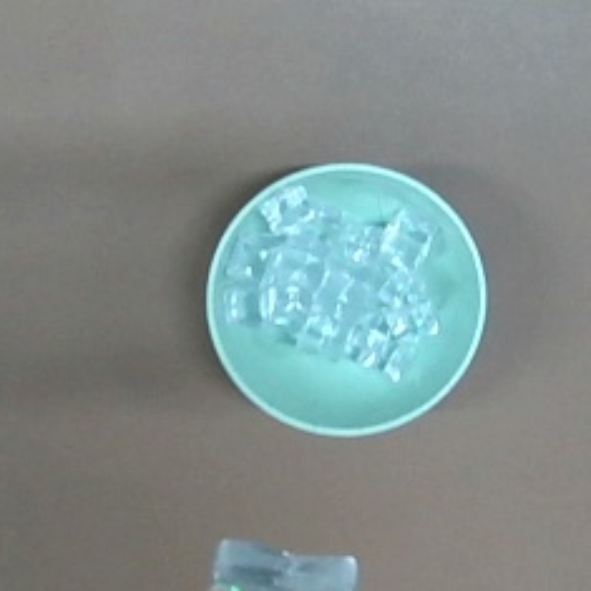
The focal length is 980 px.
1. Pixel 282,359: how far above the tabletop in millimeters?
25 mm.
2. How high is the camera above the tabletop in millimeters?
507 mm.
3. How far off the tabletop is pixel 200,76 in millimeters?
0 mm.
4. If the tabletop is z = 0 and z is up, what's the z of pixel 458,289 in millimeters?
25 mm.
